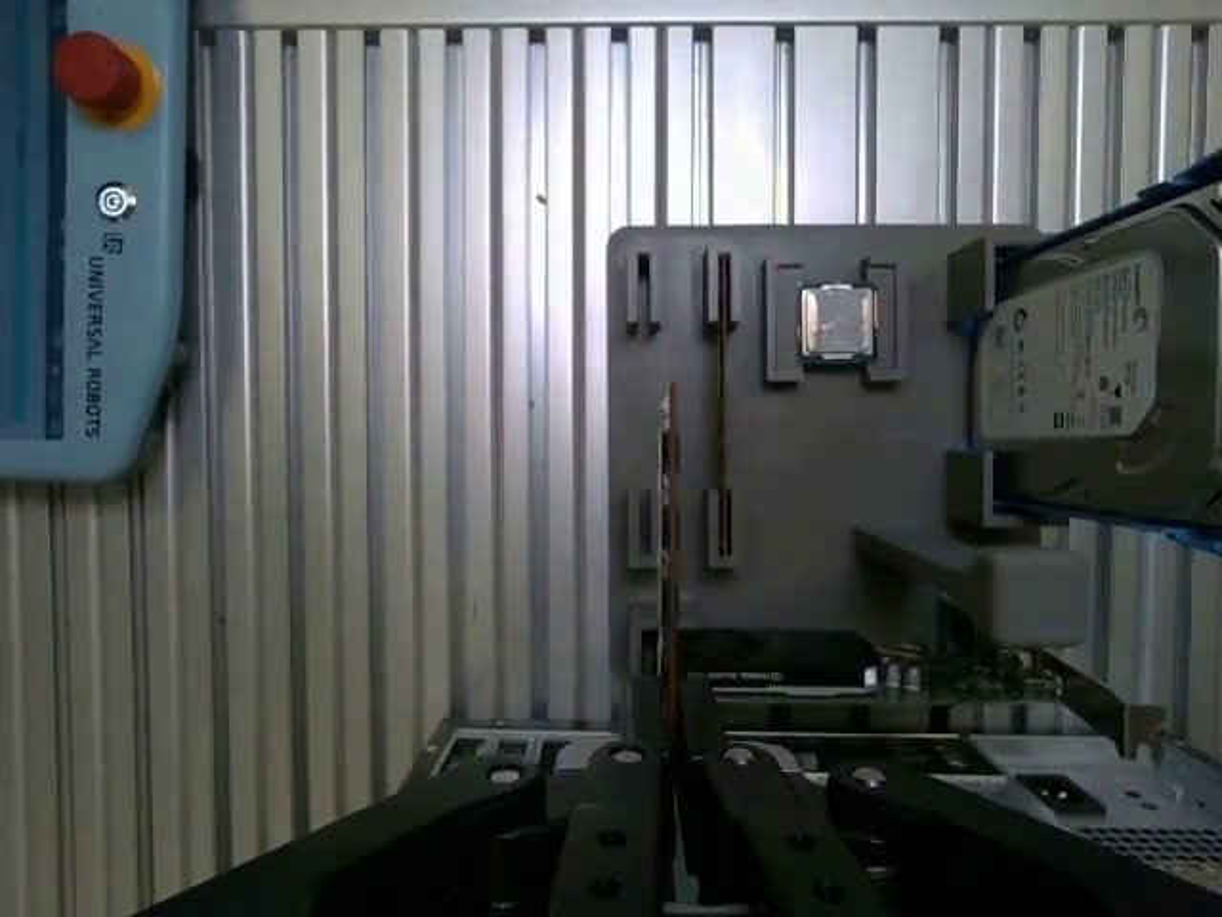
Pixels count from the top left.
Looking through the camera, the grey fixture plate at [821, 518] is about 14 in away.
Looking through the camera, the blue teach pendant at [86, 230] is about 13 in away.
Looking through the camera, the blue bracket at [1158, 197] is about 9 in away.
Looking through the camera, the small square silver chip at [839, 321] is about 13 in away.
